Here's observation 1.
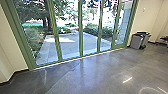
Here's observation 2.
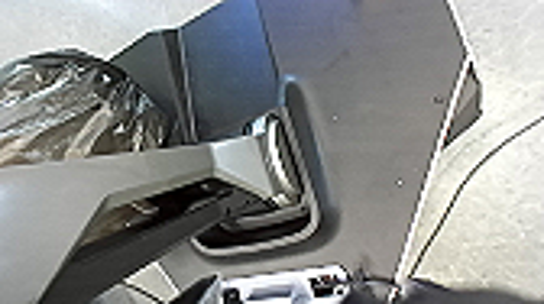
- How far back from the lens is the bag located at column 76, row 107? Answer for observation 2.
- 0.312 m
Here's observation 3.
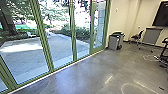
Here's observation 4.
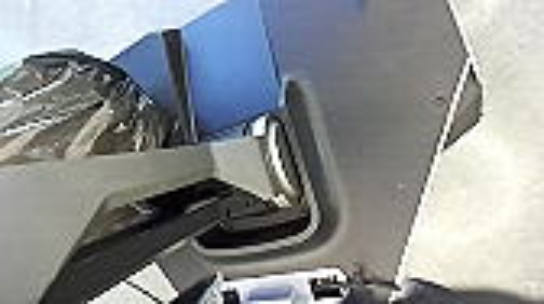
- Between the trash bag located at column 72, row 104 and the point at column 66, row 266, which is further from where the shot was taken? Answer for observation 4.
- the trash bag located at column 72, row 104
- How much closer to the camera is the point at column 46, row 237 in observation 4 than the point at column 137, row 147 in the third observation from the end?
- 0.229 m
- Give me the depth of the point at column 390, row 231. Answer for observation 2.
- 0.366 m
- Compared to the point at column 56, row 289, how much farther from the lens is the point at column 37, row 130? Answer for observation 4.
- 0.132 m
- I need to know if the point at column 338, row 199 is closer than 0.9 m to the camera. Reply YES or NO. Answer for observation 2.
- YES
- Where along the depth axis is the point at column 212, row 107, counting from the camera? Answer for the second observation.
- 0.516 m
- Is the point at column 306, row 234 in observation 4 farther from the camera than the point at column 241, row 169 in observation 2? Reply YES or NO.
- YES
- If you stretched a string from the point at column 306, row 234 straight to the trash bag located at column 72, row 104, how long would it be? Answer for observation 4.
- 0.304 m
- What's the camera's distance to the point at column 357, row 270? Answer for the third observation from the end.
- 0.379 m
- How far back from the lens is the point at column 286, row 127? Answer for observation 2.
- 0.390 m
